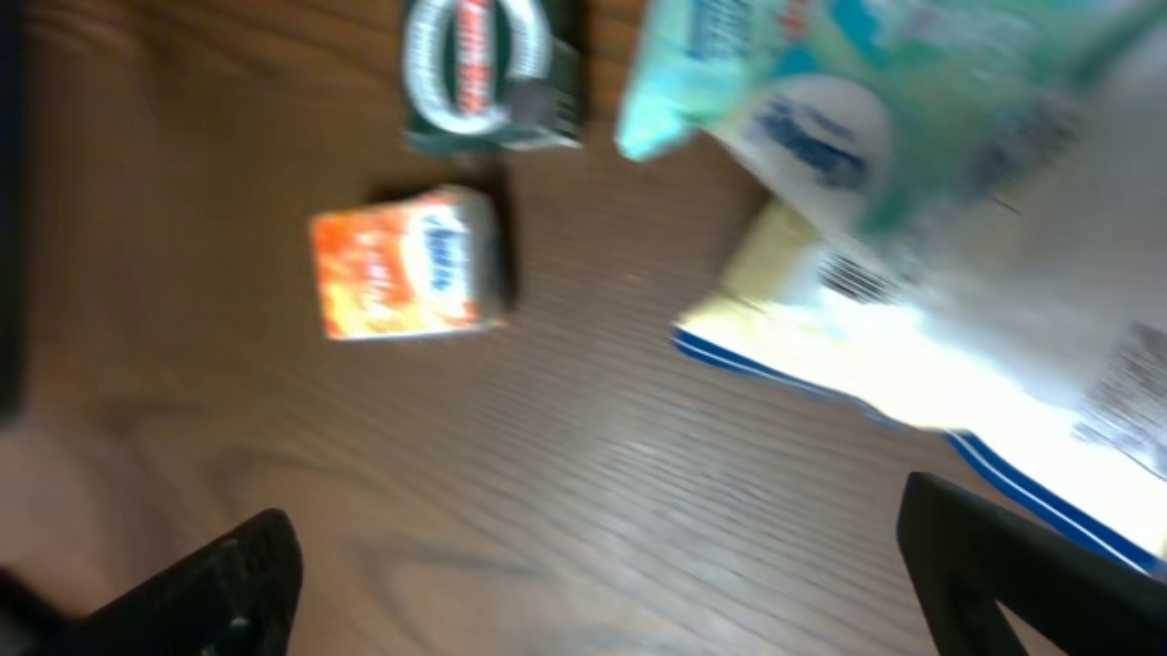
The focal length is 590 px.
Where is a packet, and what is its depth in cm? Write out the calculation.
Position in the image: (493, 66)
Edge pixels: (403, 77), (580, 77)
Size in pixels = 580 - 403 = 177 px
Actual size ≈ 6.6 cm
Depth = focal length * actual size / size in pixels = 590 * 6.6 / 177 = 22.0 cm
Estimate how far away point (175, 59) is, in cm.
30.6
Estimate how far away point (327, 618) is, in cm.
30.3
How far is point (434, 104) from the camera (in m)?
0.21
